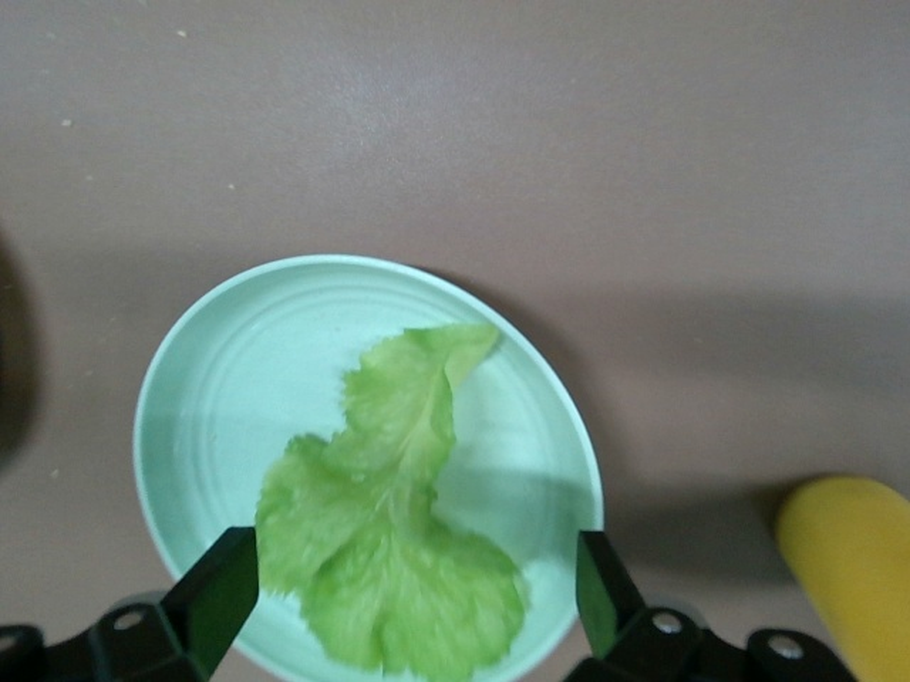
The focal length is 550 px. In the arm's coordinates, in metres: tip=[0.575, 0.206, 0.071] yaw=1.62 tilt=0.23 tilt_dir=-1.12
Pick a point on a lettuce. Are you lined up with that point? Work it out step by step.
Lettuce: at (398, 539)
Where the gripper would land: (464, 454)
Error right in the image ≈ -0.027 m
Error up in the image ≈ -0.037 m
Image right, in the arm's axes = (cos(yaw), sin(yaw)) = (cos(1.62), sin(1.62)) = (-0.049, 0.999)
Image up, in the arm's axes = (-sin(yaw), cos(yaw)) = (-0.999, -0.049)
Move = error right × image right + error up × image up = -0.027 × (-0.049, 0.999) + (-0.037) × (-0.999, -0.049) = (0.038, -0.025) m
New position = tip + move = (0.575, 0.206) + (0.038, -0.025) = (0.613, 0.181) m
Distance to move = √(0.038² + (-0.025)²) = 0.045 m
Lined up (within 0.02 m)? 0.045 ≥ 0.02, so no
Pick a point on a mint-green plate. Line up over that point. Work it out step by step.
Mint-green plate: at (229, 384)
Where the gripper would land: (464, 454)
Error right in the image ≈ -0.105 m
Error up in the image ≈ 0.026 m
Image right, in the arm's axes = (cos(yaw), sin(yaw)) = (cos(1.62), sin(1.62)) = (-0.049, 0.999)
Image up, in the arm's axes = (-sin(yaw), cos(yaw)) = (-0.999, -0.049)
Move = error right × image right + error up × image up = -0.105 × (-0.049, 0.999) + 0.026 × (-0.999, -0.049) = (-0.021, -0.106) m
New position = tip + move = (0.575, 0.206) + (-0.021, -0.106) = (0.554, 0.100) m
Distance to move = √((-0.021)² + (-0.106)²) = 0.108 m
Lined up before the move (within 0.02 m)? 0.108 ≥ 0.02, so no
